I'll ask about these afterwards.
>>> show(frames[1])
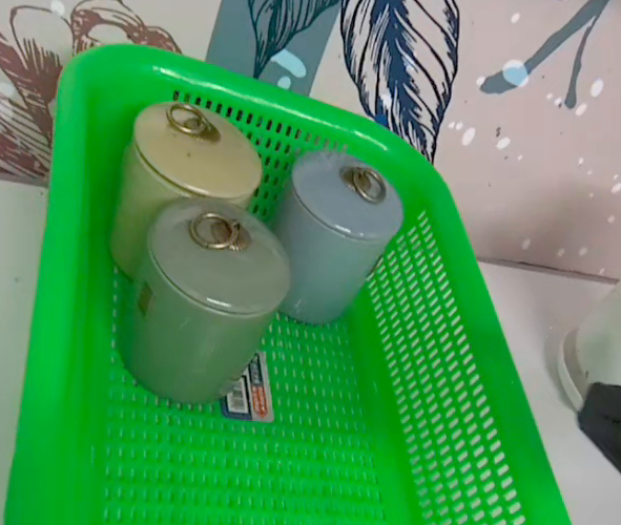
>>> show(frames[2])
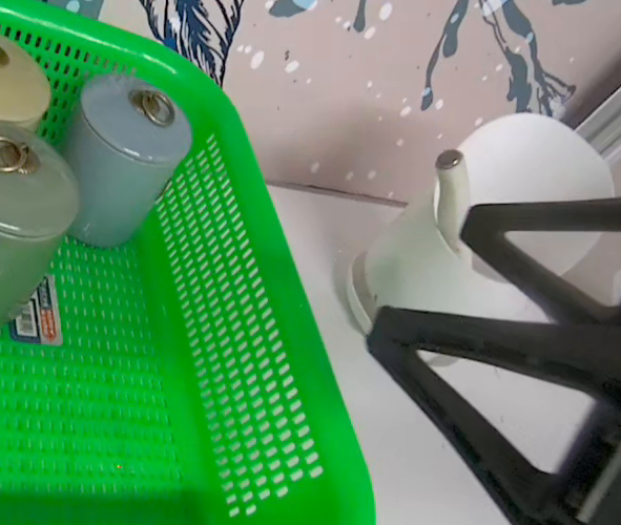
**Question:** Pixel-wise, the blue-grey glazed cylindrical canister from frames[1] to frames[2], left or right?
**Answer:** Left.

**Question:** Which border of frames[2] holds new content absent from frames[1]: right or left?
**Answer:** Right.

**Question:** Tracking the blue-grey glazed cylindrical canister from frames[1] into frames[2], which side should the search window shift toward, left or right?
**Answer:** Left.

